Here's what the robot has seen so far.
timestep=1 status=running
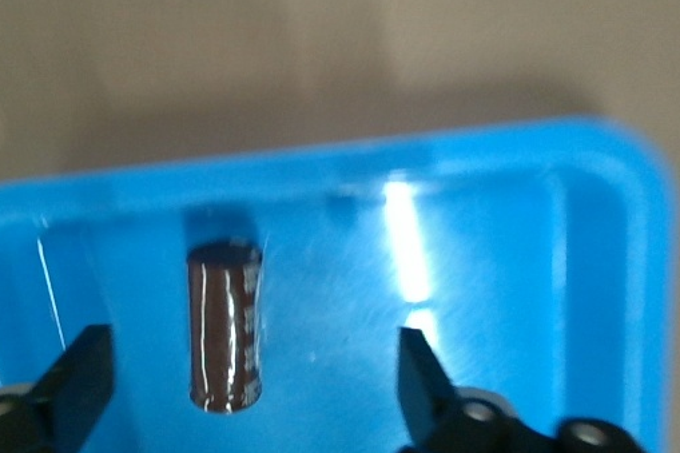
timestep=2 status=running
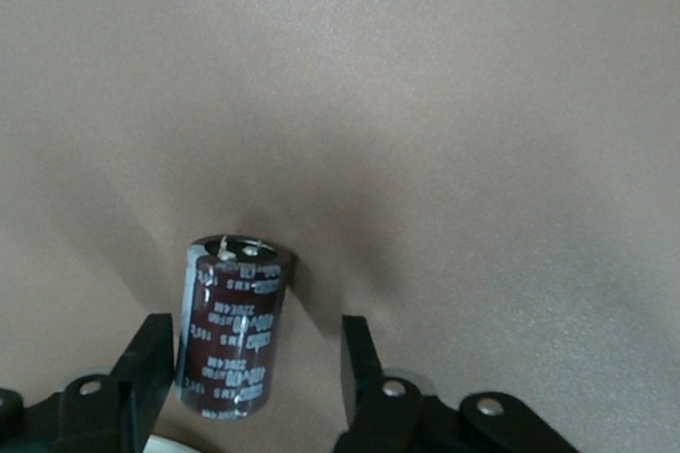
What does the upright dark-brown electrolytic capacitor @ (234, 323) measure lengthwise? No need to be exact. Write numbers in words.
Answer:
Five centimetres
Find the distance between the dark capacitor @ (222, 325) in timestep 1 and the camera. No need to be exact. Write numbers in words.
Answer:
Nineteen centimetres
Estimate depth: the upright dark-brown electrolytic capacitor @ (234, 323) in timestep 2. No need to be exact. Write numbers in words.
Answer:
Fourteen centimetres
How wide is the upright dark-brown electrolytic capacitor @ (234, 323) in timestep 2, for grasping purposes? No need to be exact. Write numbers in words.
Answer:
Three centimetres
